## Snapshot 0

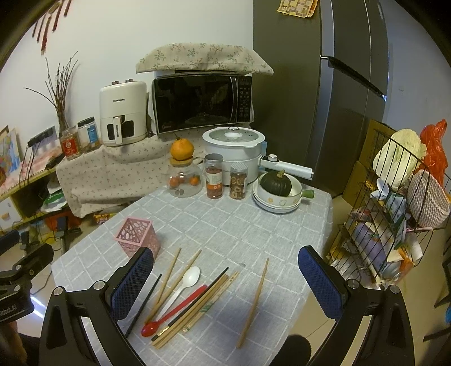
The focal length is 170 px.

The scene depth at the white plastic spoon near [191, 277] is 36 cm.
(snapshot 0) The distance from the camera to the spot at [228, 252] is 43 cm.
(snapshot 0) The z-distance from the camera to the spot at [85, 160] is 59 cm.
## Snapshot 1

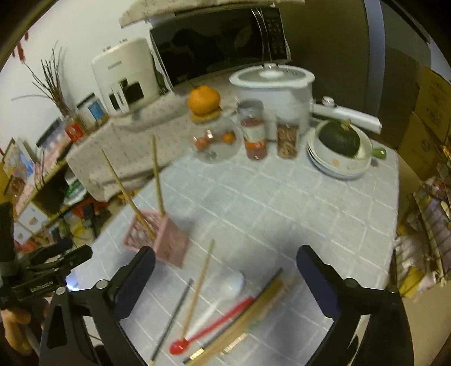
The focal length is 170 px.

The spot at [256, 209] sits 35 cm from the camera.
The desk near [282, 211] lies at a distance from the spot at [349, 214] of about 15 cm.
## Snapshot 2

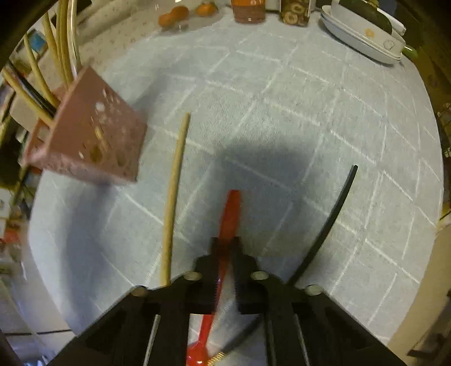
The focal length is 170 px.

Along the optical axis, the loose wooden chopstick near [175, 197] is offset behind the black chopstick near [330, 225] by 2 cm.
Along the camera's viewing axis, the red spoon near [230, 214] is 13 cm out.
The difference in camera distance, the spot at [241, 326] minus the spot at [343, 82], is -3 cm.
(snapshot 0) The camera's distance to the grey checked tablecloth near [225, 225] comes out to 51 cm.
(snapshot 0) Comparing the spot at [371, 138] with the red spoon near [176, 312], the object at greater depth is the spot at [371, 138].
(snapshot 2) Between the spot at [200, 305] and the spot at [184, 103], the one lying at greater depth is the spot at [184, 103].
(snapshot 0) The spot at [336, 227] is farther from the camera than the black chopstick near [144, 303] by 52 cm.
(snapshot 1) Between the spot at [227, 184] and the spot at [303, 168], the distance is 19 cm.
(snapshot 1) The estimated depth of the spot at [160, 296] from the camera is 28 cm.
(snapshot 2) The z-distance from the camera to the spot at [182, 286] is 7 cm.
